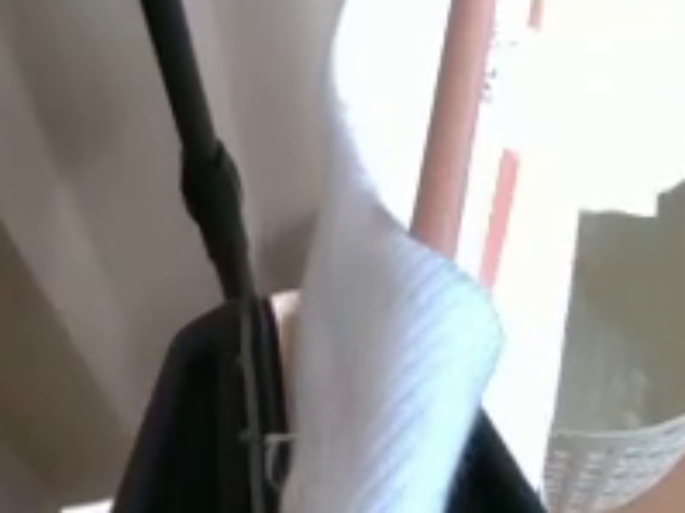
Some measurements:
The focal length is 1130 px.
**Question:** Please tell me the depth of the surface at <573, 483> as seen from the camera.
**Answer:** 1.22 m.

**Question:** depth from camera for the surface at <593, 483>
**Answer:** 1.23 m.

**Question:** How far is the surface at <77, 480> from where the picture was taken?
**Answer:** 1.28 m.

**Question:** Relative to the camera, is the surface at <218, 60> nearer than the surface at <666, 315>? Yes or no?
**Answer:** Yes.

